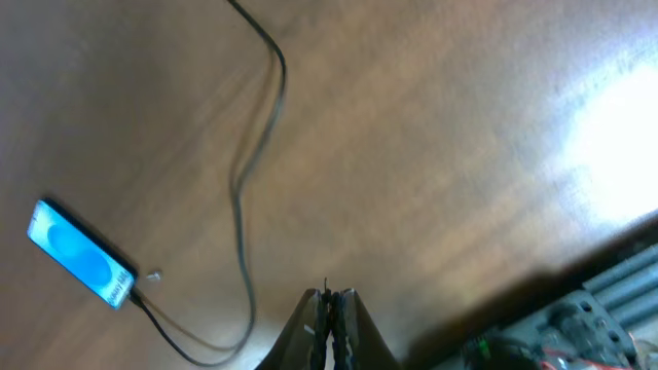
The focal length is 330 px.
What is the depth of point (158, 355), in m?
0.455
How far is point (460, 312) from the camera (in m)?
0.333
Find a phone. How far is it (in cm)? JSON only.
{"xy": [76, 247], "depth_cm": 42.7}
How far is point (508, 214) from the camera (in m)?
0.297
